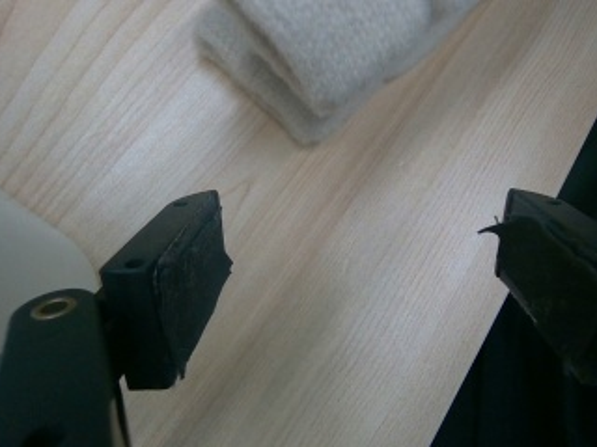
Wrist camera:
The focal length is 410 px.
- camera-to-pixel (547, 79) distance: 207 millimeters
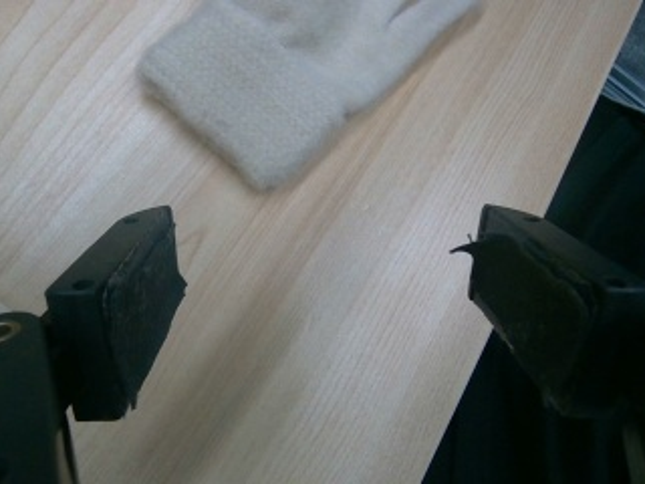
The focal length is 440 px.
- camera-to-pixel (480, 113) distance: 219 millimeters
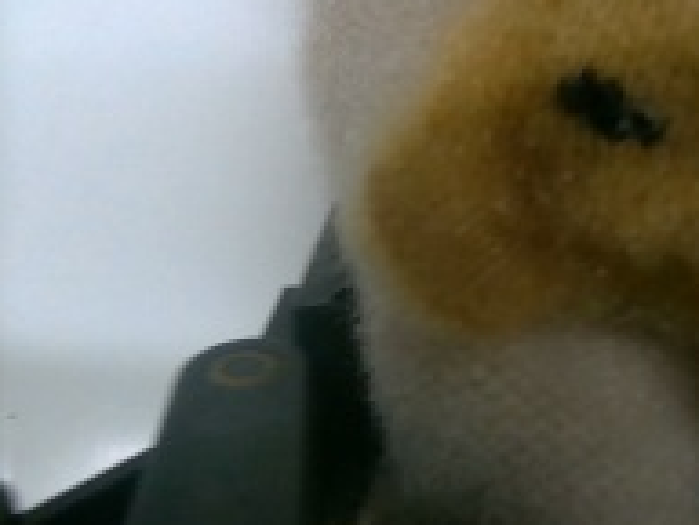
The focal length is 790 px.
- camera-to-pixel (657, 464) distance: 66 millimeters
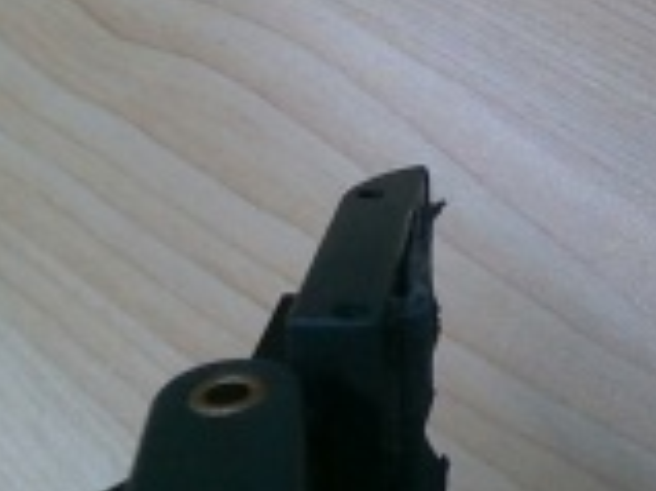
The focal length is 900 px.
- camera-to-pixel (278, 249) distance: 171 millimeters
